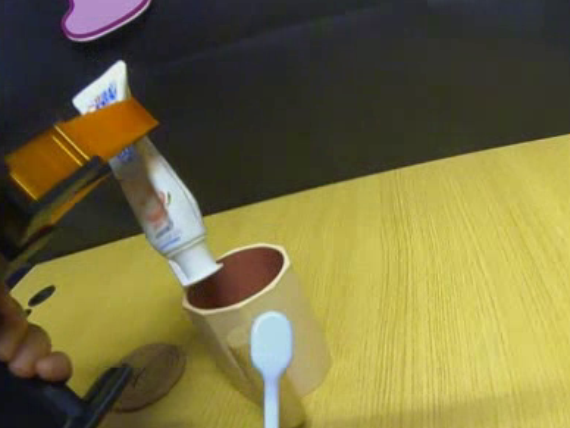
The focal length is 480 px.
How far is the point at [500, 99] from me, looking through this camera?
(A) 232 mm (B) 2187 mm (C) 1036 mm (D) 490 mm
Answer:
D
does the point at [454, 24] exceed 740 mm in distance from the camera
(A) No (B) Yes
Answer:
A
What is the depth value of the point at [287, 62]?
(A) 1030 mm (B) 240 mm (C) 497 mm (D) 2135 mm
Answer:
C
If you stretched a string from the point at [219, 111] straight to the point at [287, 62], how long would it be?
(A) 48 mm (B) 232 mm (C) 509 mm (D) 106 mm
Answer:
D
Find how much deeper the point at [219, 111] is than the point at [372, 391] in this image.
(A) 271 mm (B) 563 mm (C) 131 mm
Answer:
A
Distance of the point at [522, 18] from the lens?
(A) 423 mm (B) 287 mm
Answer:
A
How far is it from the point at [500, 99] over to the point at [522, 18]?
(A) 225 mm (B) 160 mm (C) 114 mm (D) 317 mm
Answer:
C
